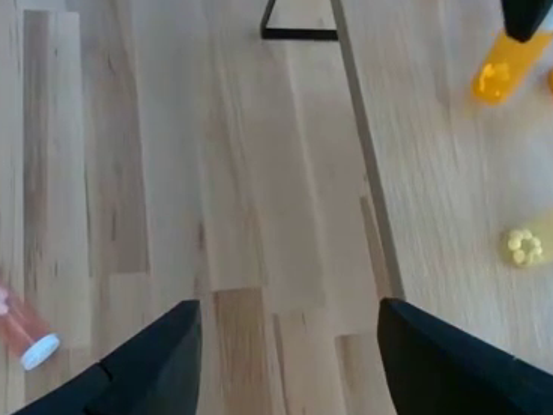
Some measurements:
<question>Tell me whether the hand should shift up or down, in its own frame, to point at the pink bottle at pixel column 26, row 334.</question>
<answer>Down</answer>
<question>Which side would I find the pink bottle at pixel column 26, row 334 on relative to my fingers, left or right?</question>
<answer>left</answer>
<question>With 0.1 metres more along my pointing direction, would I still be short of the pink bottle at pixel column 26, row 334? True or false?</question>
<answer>True</answer>
